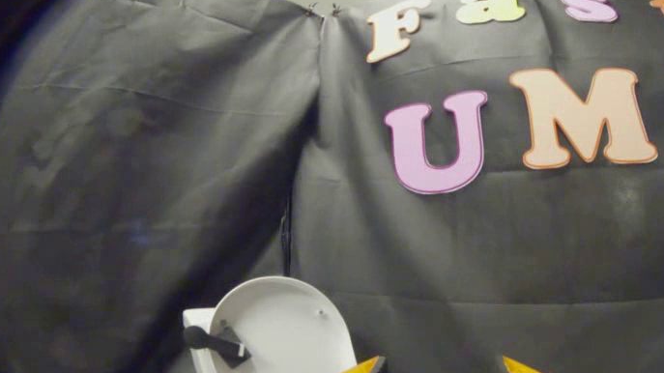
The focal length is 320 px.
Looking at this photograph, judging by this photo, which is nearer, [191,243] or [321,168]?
[191,243]

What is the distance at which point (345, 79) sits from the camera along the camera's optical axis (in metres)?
1.123

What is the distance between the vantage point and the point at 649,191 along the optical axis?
17.55 inches

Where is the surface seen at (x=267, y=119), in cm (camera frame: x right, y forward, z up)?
(-22.8, 103.2, 25.6)

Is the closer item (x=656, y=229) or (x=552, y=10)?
(x=656, y=229)

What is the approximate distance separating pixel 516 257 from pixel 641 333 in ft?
1.320

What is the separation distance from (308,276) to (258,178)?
1.266ft

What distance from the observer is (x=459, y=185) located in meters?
0.761

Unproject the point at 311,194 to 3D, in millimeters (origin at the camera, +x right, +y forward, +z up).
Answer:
(-67, 1042, -29)

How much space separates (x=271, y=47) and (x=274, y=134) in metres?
0.429

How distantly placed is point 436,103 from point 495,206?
0.388 meters

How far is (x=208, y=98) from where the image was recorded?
0.924m

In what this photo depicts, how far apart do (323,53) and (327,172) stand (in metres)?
0.605

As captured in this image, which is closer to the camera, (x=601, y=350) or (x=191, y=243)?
(x=601, y=350)

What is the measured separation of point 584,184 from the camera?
1.823ft

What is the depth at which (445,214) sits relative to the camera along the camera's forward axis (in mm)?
773

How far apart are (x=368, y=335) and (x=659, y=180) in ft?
3.053

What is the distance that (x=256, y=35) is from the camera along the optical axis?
3.501ft

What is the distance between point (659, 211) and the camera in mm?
421

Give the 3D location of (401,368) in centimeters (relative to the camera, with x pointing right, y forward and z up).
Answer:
(15.9, 73.9, -58.3)

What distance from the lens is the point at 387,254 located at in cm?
85.1
